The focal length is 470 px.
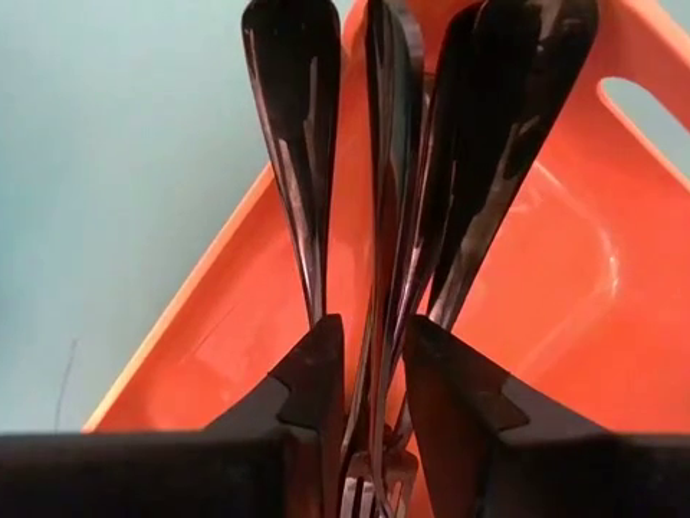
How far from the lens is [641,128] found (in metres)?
0.151

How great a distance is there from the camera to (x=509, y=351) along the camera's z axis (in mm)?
176

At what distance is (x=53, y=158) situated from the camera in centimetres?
15.3

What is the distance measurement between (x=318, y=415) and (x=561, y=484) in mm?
29

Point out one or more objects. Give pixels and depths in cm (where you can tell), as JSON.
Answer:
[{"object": "salmon tray", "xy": [624, 274], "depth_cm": 16.6}, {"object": "black fork", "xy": [390, 216]}]

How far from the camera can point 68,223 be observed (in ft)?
0.529

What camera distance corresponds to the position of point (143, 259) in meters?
0.167

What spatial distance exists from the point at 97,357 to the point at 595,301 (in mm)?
189

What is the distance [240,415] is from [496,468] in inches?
1.41

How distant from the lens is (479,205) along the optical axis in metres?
0.092

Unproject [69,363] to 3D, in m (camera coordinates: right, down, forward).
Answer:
(-0.108, 0.041, 0.180)

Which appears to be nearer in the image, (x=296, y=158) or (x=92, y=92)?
(x=296, y=158)

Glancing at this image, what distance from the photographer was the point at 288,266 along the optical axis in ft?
0.543

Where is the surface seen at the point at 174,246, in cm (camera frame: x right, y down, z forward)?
(-6.1, -0.4, 16.6)

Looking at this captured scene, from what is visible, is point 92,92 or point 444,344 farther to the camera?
point 92,92

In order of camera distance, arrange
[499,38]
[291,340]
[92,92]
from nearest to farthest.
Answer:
[499,38]
[92,92]
[291,340]

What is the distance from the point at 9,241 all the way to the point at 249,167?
0.297ft

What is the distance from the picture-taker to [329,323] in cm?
9.5
